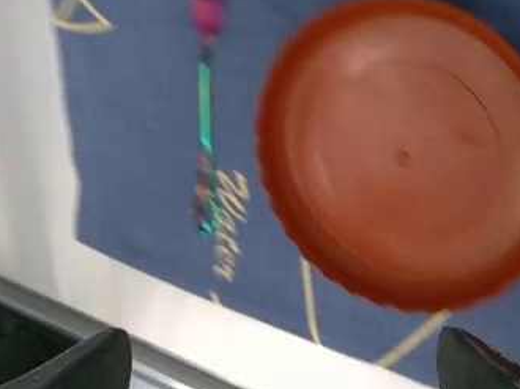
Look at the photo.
Question: As a diptych made by cutting this image in two, which panel shows the part of the orange plate seen at (412, 150), left or right?
[A] right [B] left
Answer: [A]

Question: Which way should the orange plate seen at (412, 150) slide to get closer to the centre of the photo, right or left?
[A] left [B] right
Answer: [A]

